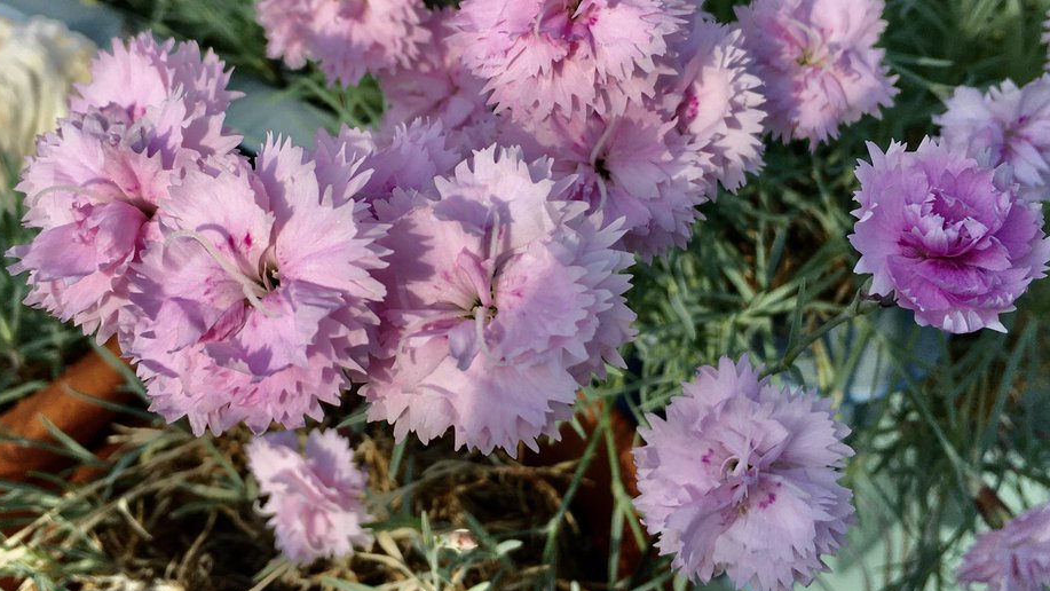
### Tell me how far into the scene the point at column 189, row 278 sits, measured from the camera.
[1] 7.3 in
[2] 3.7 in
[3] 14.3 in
1

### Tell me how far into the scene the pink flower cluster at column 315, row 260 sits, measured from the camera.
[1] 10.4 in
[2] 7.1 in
2

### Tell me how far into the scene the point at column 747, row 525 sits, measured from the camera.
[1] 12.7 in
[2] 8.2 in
2

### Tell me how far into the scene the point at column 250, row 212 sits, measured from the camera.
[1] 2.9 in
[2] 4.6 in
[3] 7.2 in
3

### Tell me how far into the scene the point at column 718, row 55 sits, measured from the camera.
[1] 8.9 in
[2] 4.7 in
1

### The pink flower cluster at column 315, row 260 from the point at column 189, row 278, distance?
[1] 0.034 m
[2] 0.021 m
2

